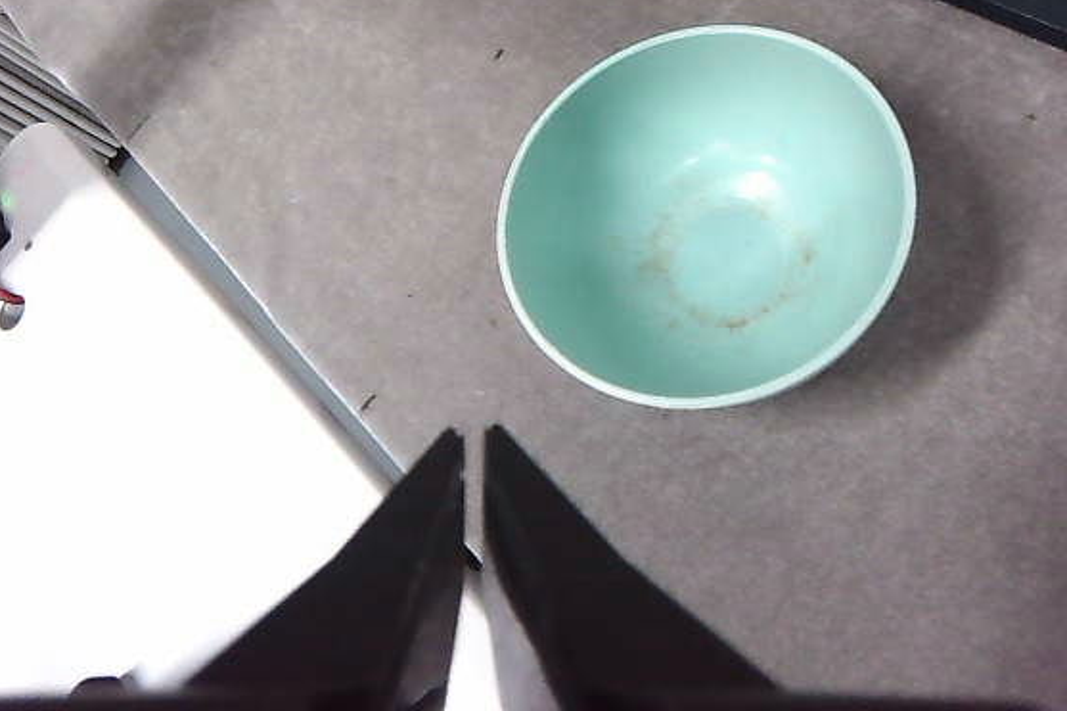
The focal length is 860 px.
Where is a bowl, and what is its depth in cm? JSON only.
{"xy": [707, 213], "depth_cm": 30.8}
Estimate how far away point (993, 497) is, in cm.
24.2
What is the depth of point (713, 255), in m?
0.303
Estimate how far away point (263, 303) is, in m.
0.383
